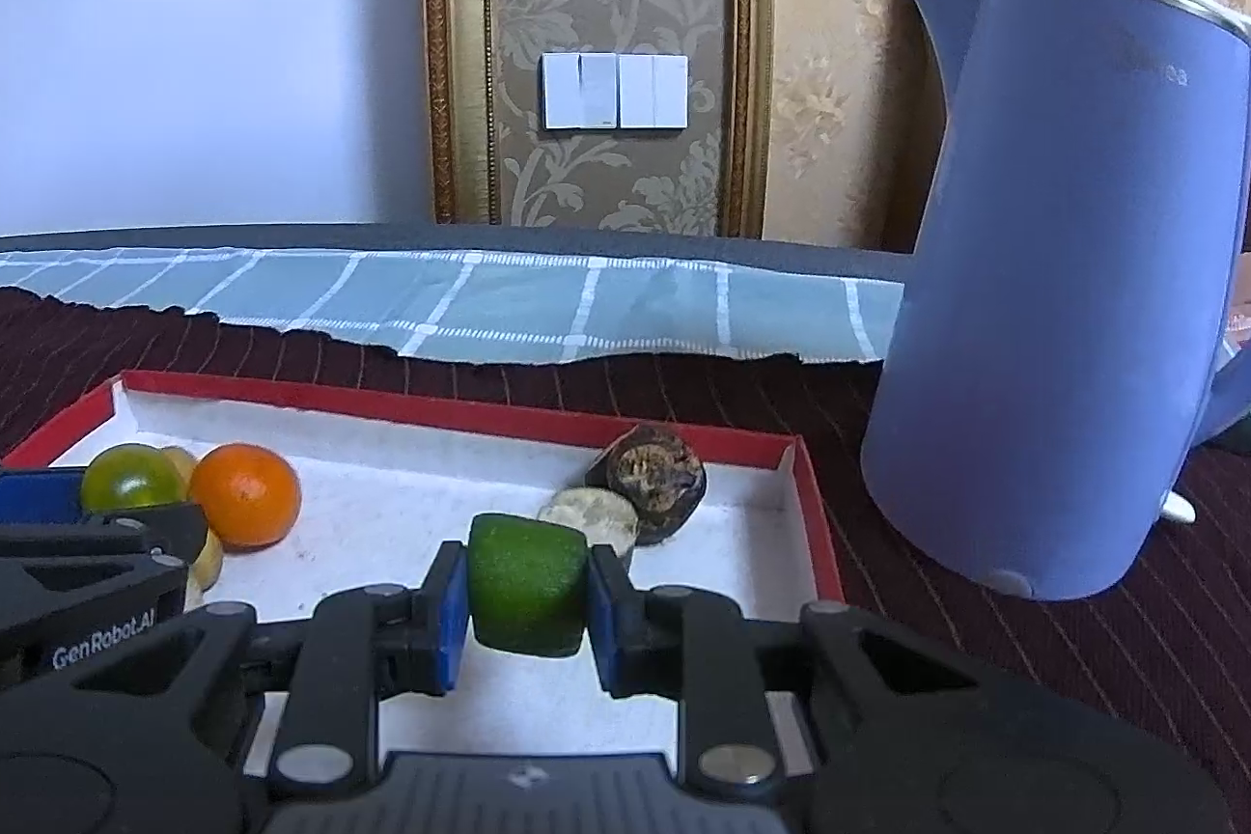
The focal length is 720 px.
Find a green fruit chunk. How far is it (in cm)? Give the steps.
Position in the image: (525, 565)
Endpoints: (523, 654), (528, 519)
Apparent size = sqrt((528 - 523)^2 + (654 - 519)^2) = 135 px
True size ≈ 2.7 cm
Distance = focal length * true size / apparent size = 720 * 2.7 / 135 = 14.4 cm
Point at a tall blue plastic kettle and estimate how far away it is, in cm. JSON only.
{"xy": [1050, 382], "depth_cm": 19.9}
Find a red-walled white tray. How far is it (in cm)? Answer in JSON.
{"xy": [396, 473], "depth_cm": 30.2}
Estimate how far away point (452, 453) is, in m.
0.296
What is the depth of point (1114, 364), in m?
0.183
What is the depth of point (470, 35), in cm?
73.0
